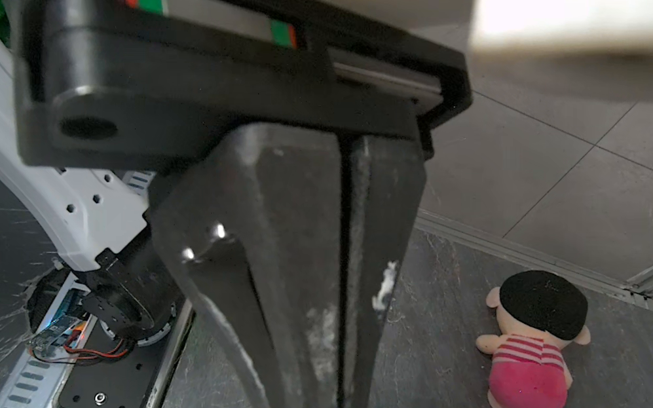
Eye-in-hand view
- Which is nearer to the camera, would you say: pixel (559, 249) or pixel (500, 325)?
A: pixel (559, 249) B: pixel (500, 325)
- B
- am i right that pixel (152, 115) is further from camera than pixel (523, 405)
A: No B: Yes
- A
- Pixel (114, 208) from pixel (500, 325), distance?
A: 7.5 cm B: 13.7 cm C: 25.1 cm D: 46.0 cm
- D
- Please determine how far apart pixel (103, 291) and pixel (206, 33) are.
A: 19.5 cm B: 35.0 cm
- B
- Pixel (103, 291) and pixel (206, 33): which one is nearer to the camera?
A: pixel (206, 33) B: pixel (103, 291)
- A
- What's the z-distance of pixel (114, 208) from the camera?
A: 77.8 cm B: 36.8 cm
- B
